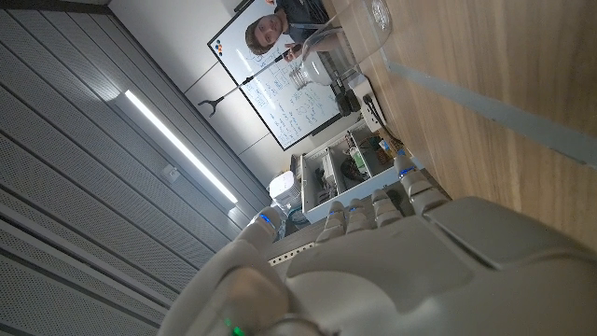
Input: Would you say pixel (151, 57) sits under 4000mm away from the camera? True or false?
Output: true
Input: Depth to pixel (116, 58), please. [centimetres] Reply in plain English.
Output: In this image, the depth of pixel (116, 58) is roughly 180.0cm.
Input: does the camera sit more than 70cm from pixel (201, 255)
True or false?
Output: true
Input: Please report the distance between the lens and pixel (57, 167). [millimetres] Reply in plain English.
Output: The distance between the lens and pixel (57, 167) is 1151mm.
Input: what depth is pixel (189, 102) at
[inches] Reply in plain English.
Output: In this image, the depth of pixel (189, 102) is roughly 94.3in.
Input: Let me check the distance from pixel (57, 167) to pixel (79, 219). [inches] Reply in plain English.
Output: A string stretched from pixel (57, 167) to pixel (79, 219) would measure 11.8in.
